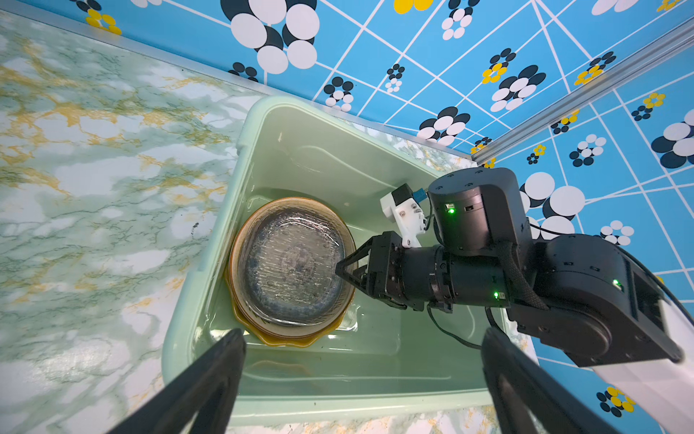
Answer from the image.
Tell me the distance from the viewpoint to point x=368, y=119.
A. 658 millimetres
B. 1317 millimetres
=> A
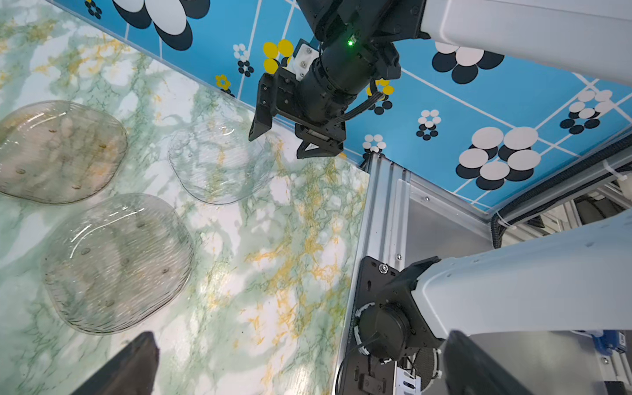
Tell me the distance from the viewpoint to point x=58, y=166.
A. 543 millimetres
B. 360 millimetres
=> B
